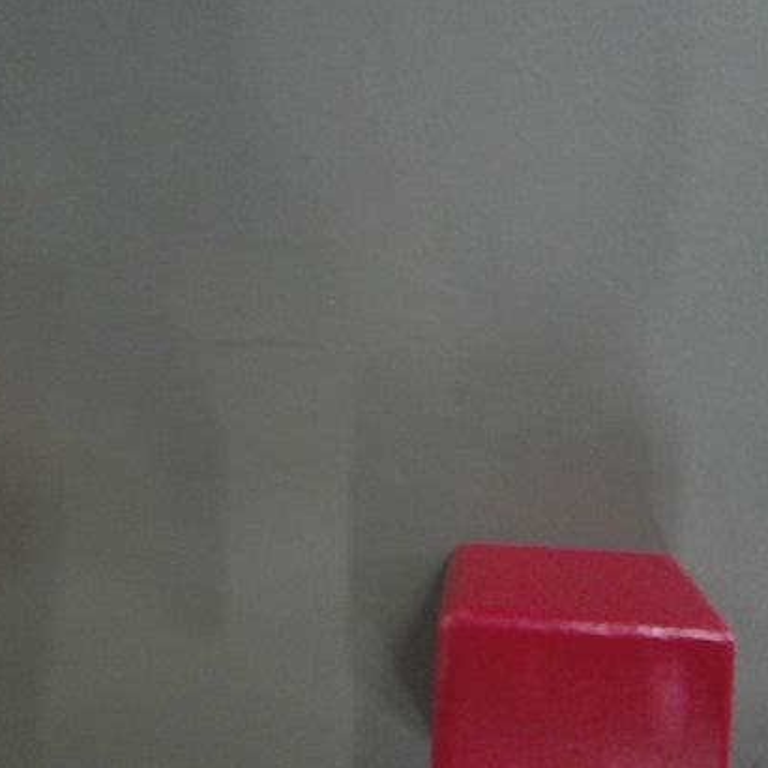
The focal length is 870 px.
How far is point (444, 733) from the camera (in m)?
0.145
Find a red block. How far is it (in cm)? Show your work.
Pixel: (587, 662)
Opposite edges: (439, 659), (733, 659)
Size in pixels = 733 - 439 = 294 px
Physical size ~ 4.9 cm
Distance from the camera = focal length * physical size / size in pixels = 870 * 4.9 / 294 = 14.5 cm
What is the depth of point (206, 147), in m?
0.195
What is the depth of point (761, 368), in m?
0.194
